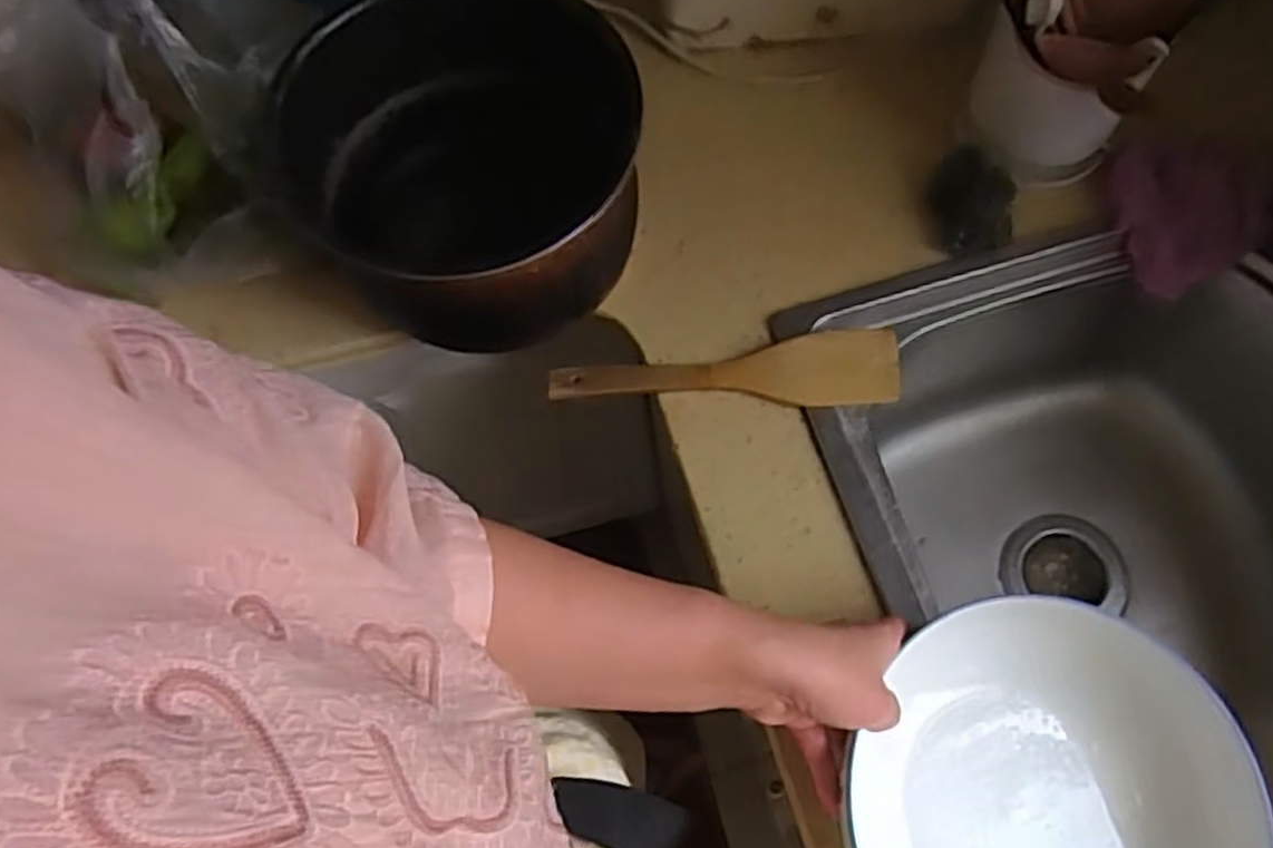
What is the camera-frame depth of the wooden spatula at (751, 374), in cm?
62.0
